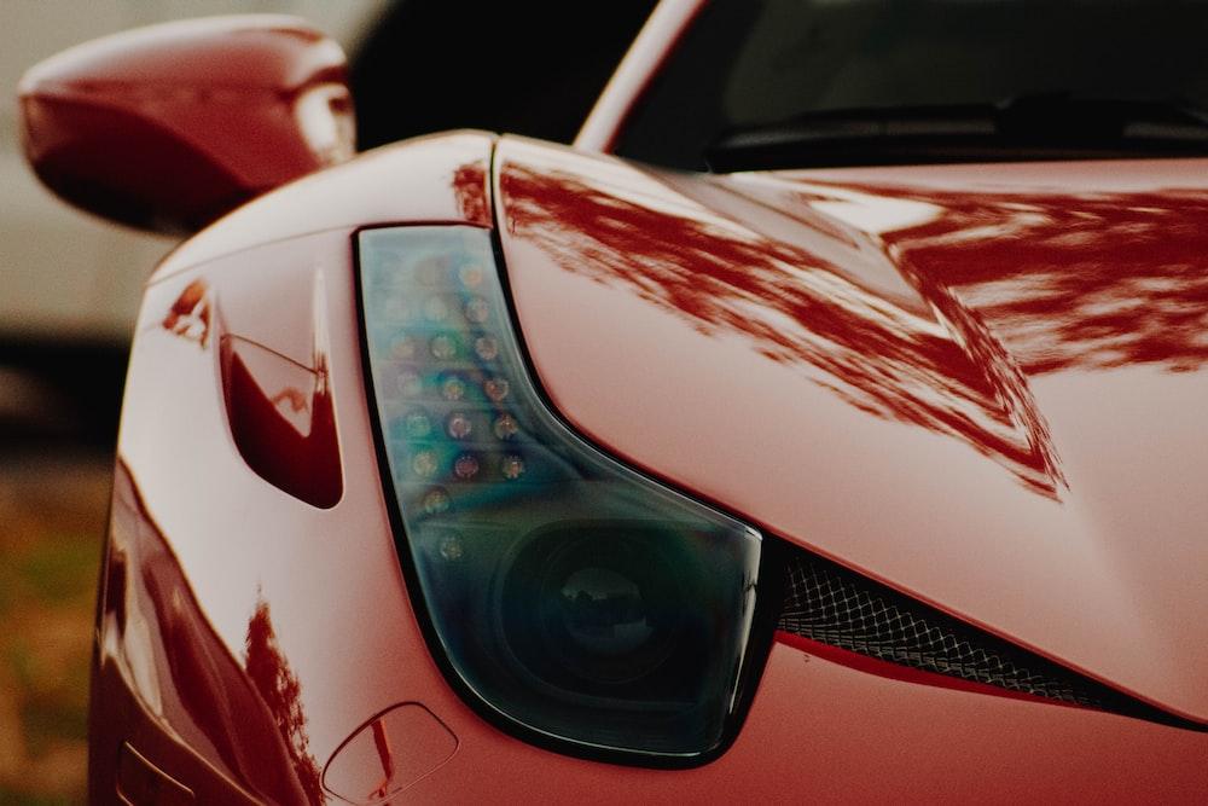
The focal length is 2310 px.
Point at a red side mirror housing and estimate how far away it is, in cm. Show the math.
Position in the image: (186, 116)
Edge pixels: (24, 143), (348, 92)
Span in pixels = √((348 - 24)² + (143 - 92)²) = 328 px
Actual span ≈ 23.0 cm
Distance = focal length × actual span / span in pixels = 2310 × 23.0 / 328 = 162.0 cm
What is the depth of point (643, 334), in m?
1.092
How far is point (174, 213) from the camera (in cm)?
165.6
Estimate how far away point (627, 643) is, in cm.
100.7
